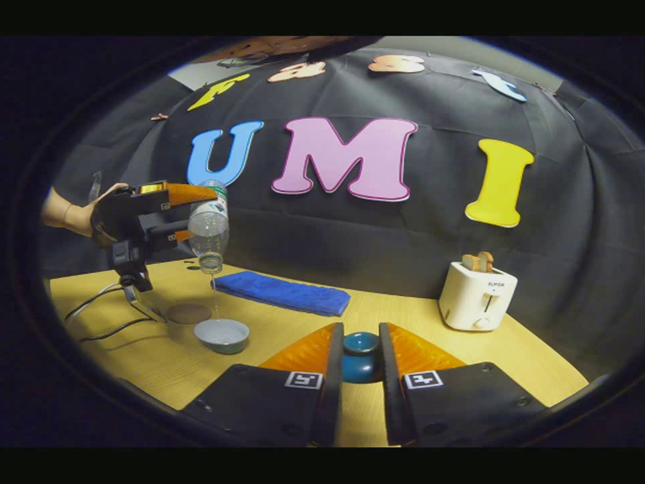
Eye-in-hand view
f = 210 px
Relative to the camera, the point at (365, 110) sits at a depth of 43.7cm.
Looking through the camera, the open grey teacup at (222, 335) is about 24.8cm away.
Relative to the camera, the white toaster at (478, 296) sits at a depth of 28.5cm.
